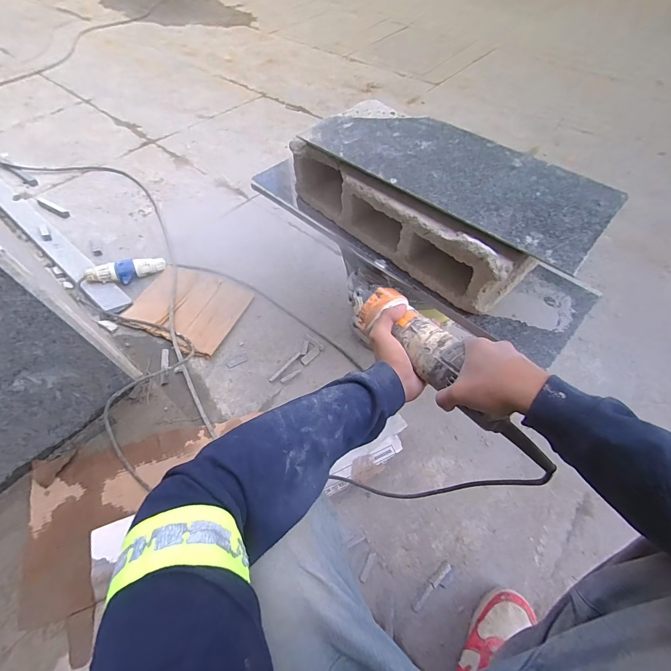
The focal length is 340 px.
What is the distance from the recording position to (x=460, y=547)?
60.7 cm

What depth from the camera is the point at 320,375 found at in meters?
0.794

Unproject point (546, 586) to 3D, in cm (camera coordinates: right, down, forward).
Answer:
(33.6, 39.9, 54.4)

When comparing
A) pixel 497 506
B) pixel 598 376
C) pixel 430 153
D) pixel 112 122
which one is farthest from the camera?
pixel 112 122

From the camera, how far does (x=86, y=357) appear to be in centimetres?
64.2

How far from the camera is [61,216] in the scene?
1122 millimetres

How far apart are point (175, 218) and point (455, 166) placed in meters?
0.961

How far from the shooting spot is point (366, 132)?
1.688ft

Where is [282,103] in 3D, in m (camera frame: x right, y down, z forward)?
(-0.249, -1.083, 1.597)

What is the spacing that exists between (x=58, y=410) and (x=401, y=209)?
72.0 cm

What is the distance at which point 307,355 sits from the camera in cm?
82.3

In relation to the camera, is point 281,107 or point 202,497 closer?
point 202,497

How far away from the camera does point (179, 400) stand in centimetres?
77.1

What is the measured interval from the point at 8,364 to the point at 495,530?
0.854 m

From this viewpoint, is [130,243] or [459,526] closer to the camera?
[459,526]

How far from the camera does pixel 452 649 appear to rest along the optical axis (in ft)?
1.763

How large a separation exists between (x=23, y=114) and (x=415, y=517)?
2257 millimetres

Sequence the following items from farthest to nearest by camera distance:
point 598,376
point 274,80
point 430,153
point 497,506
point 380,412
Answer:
point 274,80, point 598,376, point 497,506, point 430,153, point 380,412

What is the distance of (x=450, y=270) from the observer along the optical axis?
0.452 metres

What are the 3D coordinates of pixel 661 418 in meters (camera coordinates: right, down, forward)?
(0.804, 0.205, 0.841)

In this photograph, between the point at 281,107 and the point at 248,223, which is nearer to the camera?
the point at 248,223

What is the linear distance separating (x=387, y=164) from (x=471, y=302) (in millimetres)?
220

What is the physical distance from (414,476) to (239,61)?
2257mm
